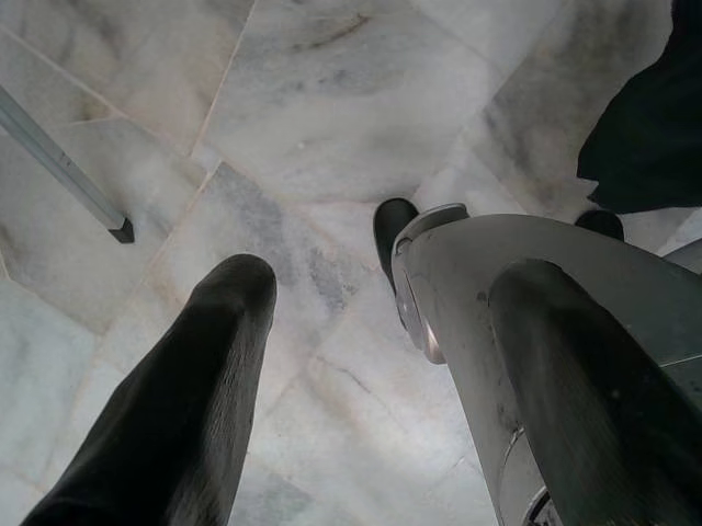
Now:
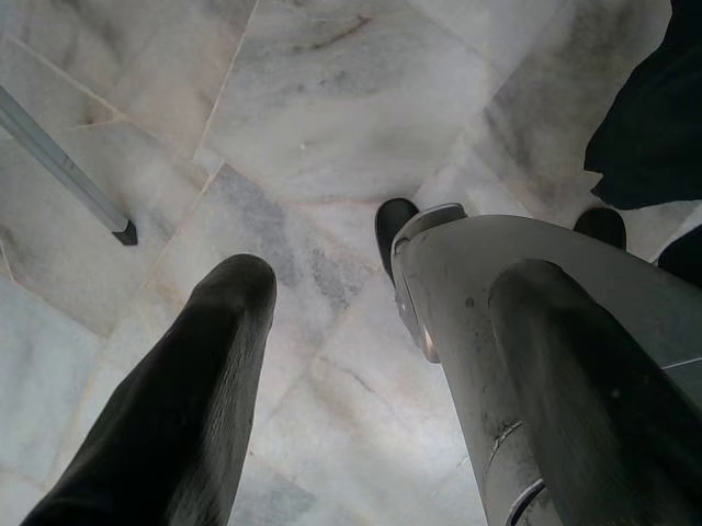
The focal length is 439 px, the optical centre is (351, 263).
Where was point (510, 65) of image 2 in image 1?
[510, 65]
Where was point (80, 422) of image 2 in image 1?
[75, 420]
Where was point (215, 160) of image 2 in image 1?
[213, 158]
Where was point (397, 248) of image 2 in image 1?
[399, 248]
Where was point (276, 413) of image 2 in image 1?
[273, 413]
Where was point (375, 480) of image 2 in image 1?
[371, 480]
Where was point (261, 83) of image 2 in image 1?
[260, 81]
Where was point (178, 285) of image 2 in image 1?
[174, 283]
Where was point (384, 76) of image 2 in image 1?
[383, 75]
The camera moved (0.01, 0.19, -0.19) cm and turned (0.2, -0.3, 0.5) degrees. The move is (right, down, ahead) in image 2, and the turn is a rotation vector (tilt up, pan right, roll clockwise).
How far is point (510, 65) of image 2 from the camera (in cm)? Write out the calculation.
In image 1: (510, 65)
Lens distortion: small
Without the rotation = (510, 65) rotated by (-0.2, 0.3, -0.5) degrees = (511, 65)
Disparity in x = 511 - 510 = 1 px, too small to triangulate
Depth ~ 54.6 cm
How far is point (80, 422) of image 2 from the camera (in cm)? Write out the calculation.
In image 1: (75, 420)
Lens distortion: small
Without the rotation = (75, 420) rotated by (-0.2, 0.3, -0.5) degrees = (79, 424)
Disparity in y = 424 - 422 = 2 px, too small to triangulate
Depth ~ 65.8 cm
